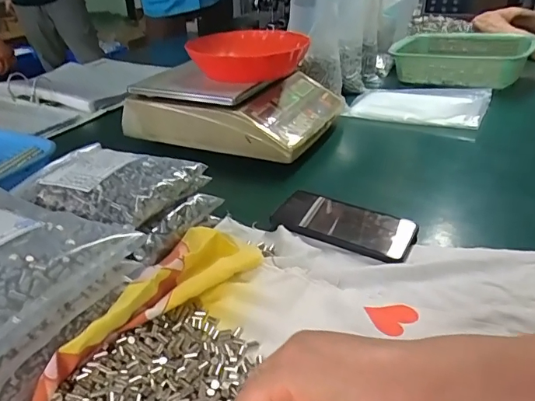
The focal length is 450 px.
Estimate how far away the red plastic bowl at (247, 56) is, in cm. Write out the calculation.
Opposite edges: (184, 48), (308, 48)
Physical size across the line of sight ~ 21.7 cm
Apparent size = 308 - 184 = 124 px
Depth = focal length * physical size / apparent size = 450 * 21.7 / 124 = 78.8 cm
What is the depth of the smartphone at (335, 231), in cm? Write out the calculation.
Opposite edges: (277, 208), (412, 245)
Physical size across the line of sight ~ 16.6 cm
Apparent size = sqrt((412 - 277)**2 + (245 - 208)**2) = 140 px
Depth = focal length * physical size / apparent size = 450 * 16.6 / 140 = 53.4 cm
